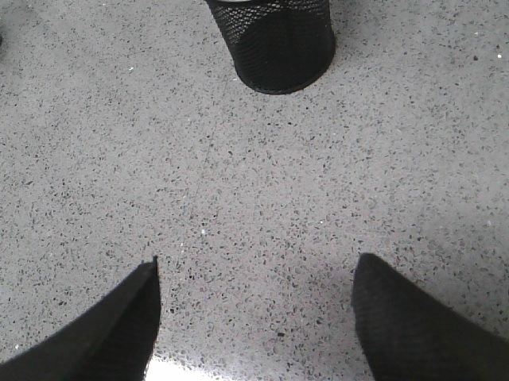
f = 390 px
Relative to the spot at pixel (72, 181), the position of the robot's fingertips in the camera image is lower.
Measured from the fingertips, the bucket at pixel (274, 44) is 18.9 cm away.
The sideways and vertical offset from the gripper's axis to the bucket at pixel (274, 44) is 1.3 cm right and 6.6 cm up.
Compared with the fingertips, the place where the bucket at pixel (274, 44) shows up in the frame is higher.
